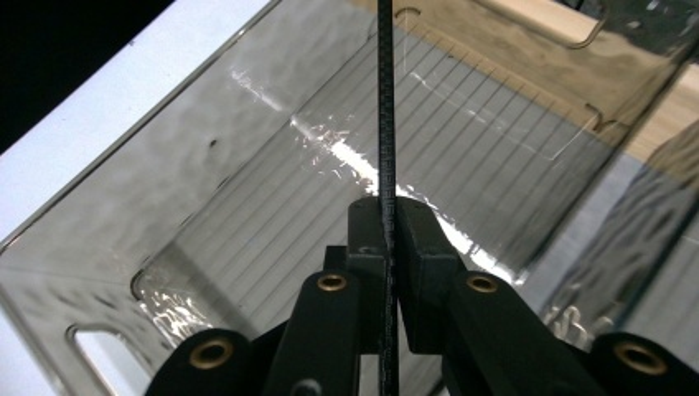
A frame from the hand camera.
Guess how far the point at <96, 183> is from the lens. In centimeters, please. 15.4 centimeters
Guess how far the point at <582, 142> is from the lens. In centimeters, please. 19.9 centimeters
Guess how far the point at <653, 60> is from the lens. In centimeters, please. 16.5 centimeters
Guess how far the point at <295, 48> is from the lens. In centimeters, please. 19.7 centimeters
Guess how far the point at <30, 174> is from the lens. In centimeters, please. 24.4 centimeters
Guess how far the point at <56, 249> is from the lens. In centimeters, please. 15.6 centimeters
